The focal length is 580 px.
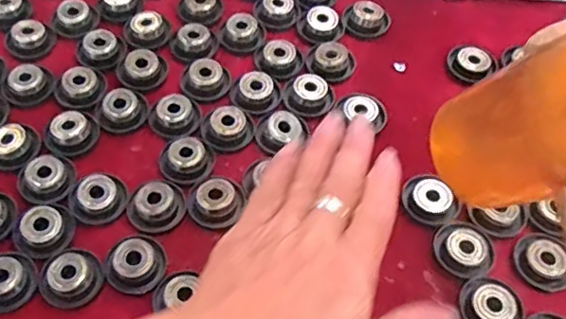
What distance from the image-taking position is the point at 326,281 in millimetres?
243

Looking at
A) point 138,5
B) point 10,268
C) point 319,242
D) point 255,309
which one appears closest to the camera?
point 255,309

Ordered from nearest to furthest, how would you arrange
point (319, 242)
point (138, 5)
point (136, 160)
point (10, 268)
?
1. point (319, 242)
2. point (10, 268)
3. point (136, 160)
4. point (138, 5)

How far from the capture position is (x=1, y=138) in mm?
340

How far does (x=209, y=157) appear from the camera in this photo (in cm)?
34.8

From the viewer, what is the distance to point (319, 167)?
0.953 feet

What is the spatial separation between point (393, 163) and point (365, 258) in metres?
0.06

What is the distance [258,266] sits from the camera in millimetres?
246

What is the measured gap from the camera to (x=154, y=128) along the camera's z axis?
366 mm

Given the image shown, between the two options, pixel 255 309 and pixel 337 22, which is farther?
pixel 337 22

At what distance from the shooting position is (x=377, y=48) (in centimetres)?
41.8

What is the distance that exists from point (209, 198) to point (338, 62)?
13.4cm

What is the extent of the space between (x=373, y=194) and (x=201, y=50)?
0.587ft

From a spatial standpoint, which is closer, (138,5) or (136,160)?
(136,160)

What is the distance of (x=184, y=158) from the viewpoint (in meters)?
0.34

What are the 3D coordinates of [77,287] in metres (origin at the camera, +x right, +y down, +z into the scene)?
(-0.107, 0.066, 0.294)

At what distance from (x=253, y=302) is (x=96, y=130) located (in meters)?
0.18

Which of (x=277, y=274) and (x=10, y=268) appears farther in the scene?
(x=10, y=268)

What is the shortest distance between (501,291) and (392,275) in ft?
0.18

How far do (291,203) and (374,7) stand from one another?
0.657 ft

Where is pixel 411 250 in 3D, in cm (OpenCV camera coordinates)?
(7.3, 5.2, 33.6)

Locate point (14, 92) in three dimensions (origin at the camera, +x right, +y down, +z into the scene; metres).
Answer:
(-0.172, -0.043, 0.365)

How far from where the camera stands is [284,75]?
39.8 centimetres
